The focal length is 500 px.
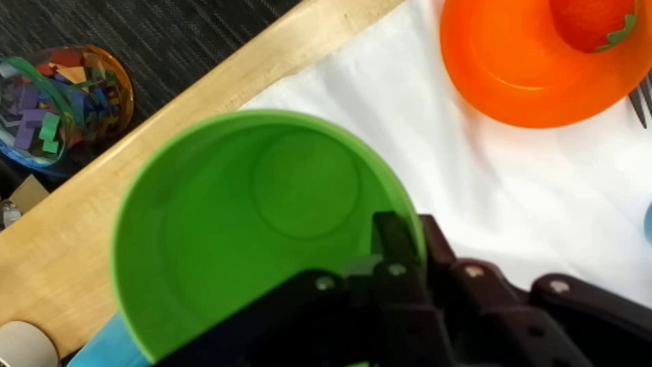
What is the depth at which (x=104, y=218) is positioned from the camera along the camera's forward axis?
45.9 cm

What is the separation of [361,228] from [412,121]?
6.23 inches

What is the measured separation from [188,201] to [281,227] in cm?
5.6

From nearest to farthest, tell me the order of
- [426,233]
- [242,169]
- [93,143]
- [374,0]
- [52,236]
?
1. [426,233]
2. [242,169]
3. [374,0]
4. [52,236]
5. [93,143]

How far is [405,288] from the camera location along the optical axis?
11.8 cm

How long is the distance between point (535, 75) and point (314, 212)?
186 millimetres

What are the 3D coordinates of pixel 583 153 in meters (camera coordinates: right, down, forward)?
(0.176, -0.020, 0.348)

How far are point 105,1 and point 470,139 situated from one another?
4.216 ft

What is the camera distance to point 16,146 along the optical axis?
50.80 inches

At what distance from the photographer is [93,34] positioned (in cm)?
138.7

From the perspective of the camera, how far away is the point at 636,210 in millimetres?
352

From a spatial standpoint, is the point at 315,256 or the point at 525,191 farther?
the point at 525,191

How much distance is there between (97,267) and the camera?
18.96 inches

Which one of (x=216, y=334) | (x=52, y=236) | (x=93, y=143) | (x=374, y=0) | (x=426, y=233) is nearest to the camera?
(x=216, y=334)

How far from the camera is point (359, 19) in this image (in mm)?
352

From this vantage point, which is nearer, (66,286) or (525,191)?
(525,191)

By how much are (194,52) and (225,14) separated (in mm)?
136

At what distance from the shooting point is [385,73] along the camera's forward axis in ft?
1.18

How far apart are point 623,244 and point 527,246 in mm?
63

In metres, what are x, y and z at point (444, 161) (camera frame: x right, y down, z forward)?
(0.087, -0.016, 0.371)

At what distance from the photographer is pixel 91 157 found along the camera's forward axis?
145.5cm

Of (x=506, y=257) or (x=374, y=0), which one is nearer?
(x=374, y=0)

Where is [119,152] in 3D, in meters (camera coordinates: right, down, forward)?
(-0.177, -0.026, 0.431)
